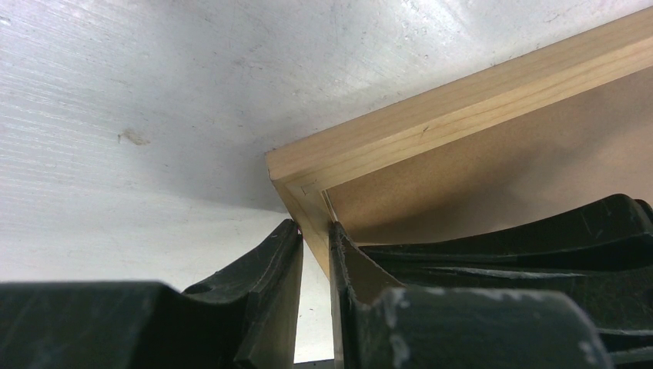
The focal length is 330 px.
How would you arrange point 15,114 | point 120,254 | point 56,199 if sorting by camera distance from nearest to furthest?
point 15,114
point 56,199
point 120,254

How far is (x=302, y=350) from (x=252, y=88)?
0.29 m

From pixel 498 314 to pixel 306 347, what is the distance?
31.9 centimetres

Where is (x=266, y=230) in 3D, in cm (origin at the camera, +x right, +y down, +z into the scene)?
(-2.8, 2.0, 16.2)

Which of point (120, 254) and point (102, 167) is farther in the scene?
point (120, 254)

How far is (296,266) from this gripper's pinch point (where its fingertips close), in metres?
0.03

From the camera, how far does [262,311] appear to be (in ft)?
0.21

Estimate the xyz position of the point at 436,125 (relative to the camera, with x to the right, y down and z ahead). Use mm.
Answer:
(41, -23, 121)

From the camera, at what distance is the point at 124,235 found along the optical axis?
0.14 m

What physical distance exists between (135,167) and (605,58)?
0.569 feet

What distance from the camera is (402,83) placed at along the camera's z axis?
0.391 ft

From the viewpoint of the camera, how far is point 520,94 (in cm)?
12.1

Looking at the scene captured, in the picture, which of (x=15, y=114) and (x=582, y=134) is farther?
(x=582, y=134)

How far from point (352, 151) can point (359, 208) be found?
4.6 cm

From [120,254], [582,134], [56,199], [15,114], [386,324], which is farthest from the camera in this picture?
[582,134]

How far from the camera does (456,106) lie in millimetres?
120

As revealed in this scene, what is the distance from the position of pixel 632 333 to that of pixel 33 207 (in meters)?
0.21

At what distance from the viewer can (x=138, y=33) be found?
85 mm

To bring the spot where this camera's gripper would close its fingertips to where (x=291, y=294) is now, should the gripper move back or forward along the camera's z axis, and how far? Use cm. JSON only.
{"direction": "back", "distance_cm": 4.1}

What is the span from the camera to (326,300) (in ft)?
0.81

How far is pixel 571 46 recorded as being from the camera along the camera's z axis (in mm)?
123

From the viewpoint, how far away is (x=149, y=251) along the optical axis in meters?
0.15

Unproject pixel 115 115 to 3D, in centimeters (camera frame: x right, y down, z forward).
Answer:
(-6.3, -2.2, 9.9)

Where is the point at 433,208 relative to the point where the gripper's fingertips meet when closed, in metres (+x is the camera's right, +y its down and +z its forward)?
(0.063, -0.006, 0.028)

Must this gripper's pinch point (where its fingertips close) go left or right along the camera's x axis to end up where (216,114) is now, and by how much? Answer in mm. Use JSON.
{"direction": "left", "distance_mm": 30}

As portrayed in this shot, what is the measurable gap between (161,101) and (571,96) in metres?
0.16
